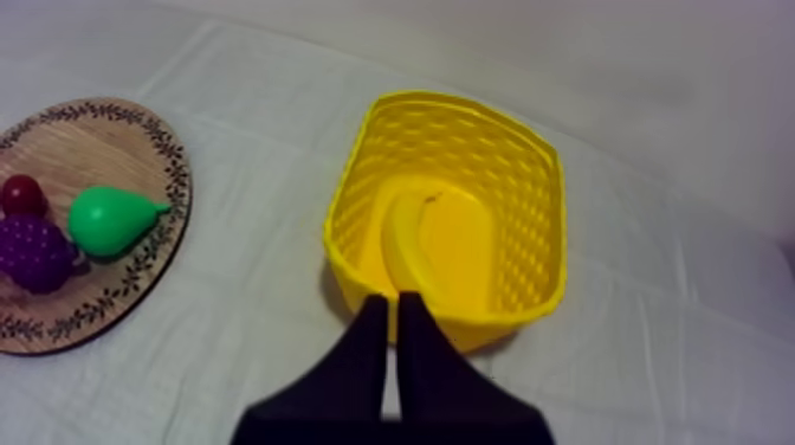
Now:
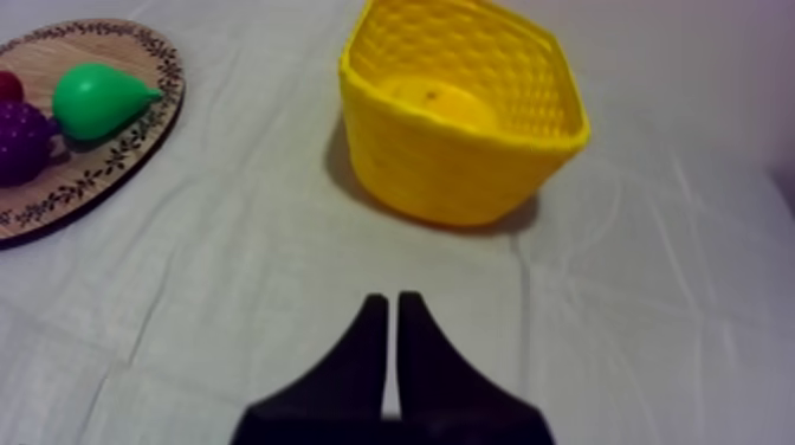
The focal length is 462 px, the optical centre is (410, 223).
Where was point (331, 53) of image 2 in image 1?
[336, 145]
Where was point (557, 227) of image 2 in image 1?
[535, 347]
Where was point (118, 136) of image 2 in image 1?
[132, 252]
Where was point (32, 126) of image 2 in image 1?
[53, 247]
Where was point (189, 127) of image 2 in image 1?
[196, 240]
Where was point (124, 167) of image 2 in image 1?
[139, 289]
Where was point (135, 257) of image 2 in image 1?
[153, 377]
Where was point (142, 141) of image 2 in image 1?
[153, 261]
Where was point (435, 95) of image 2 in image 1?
[435, 198]
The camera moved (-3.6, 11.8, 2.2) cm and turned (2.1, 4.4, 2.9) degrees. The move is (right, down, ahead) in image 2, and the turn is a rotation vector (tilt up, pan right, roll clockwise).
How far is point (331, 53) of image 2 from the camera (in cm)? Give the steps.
In image 1: (336, 145)
Lens distortion: too large to triangulate
Depth ≈ 45.7 cm
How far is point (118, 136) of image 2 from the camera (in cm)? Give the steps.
In image 1: (132, 252)
Lens distortion: too large to triangulate
Depth ≈ 30.5 cm
